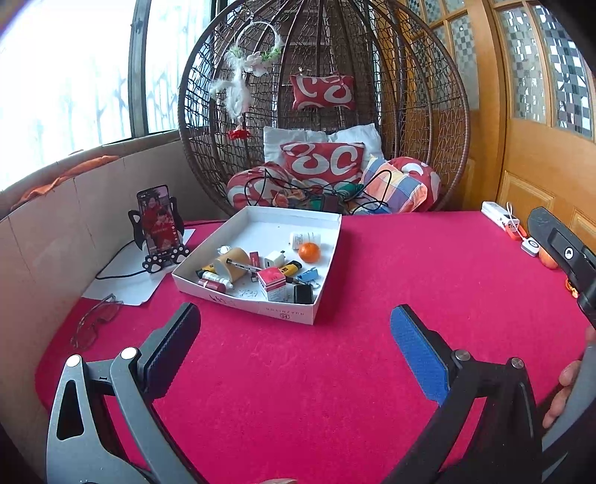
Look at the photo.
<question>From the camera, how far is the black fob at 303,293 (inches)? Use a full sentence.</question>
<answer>Looking through the camera, the black fob at 303,293 is about 13.1 inches away.</answer>
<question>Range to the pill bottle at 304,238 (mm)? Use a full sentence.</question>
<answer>Measured from the camera, the pill bottle at 304,238 is 452 millimetres away.</answer>
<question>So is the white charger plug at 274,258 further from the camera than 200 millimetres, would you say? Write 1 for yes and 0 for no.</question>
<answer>1</answer>
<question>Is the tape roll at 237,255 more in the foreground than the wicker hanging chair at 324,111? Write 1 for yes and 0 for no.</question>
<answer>1</answer>
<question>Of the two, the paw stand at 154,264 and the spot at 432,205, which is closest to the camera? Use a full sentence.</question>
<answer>From the camera's viewpoint, the closer of the paw stand at 154,264 and the spot at 432,205 is the paw stand at 154,264.</answer>
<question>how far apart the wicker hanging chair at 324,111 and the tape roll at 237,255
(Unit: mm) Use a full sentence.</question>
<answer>The estimated distance from the tape roll at 237,255 to the wicker hanging chair at 324,111 is 1008 millimetres.</answer>
